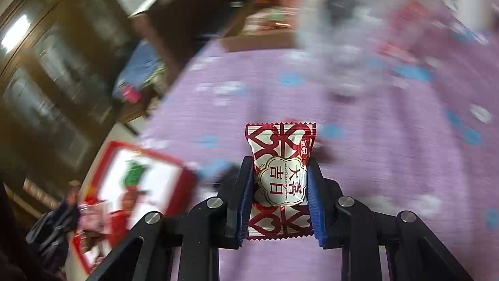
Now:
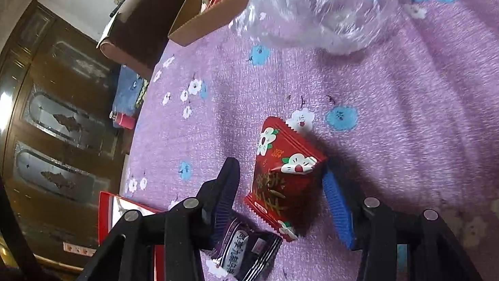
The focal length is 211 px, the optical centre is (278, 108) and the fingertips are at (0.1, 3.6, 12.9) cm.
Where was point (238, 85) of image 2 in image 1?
[269, 95]
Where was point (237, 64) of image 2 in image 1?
[272, 81]
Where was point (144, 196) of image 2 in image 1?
[163, 152]
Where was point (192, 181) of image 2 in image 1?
[214, 149]
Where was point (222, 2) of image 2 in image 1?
[273, 33]
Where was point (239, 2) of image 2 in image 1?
[284, 38]
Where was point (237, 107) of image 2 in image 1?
[264, 109]
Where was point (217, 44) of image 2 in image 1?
[259, 62]
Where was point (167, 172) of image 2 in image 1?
[191, 140]
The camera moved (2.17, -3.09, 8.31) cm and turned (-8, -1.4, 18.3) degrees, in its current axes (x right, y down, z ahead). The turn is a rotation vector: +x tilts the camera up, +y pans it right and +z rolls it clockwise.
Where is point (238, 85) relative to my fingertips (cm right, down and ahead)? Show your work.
Match in image 1: (269, 95)
Lens distortion: small
Without the rotation = (269, 95) rotated by (8, 1.4, -18.3) degrees = (266, 68)
Parallax in x = 266 − 238 = 28 px
Pixels from centre = 266 − 278 = -12 px
Depth = (focal length × move right − pixels from centre × move ahead) ÷ parallax = (211 × 2.17 − (-12) × 8.31) ÷ 28 = (457.87 − (-99.72)) ÷ 28 = 557.59 ÷ 28 = 19.9 cm
Right of the camera = (x − centre x) × depth ÷ focal length = (238 − 278) × 19.9 ÷ 211 = -3.8 cm
Down from the camera = (y − centre y) × depth ÷ focal length = (85 − 108) × 19.9 ÷ 211 = -2.2 cm
From the fingertips = (right, down, depth) − fingertips = (-3.8, -2.2, 19.9) − (0.1, 3.6, 12.9) = (-3.9, -5.8, 7.0) cm
Between the fingers? no
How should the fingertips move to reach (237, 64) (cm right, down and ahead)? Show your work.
Match in image 1: (272, 81)
Lens distortion: small
Without the rotation = (272, 81) rotated by (8, 1.4, -18.3) degrees = (264, 53)
Parallax in x = 264 − 237 = 27 px
Pixels from centre = 264 − 278 = -14 px
Depth = (focal length × move right − pixels from centre × move ahead) ÷ parallax = (211 × 2.17 − (-14) × 8.31) ÷ 27 = (457.87 − (-116.34)) ÷ 27 = 574.21 ÷ 27 = 21.3 cm
Right of the camera ≈ -4.2 cm
Down from the camera ≈ -4.6 cm
From the fingertips = (right, down, depth) − fingertips = (-4.2, -4.6, 21.3) − (0.1, 3.6, 12.9) = (-4.3, -8.2, 8.4) cm
Between the fingers? no
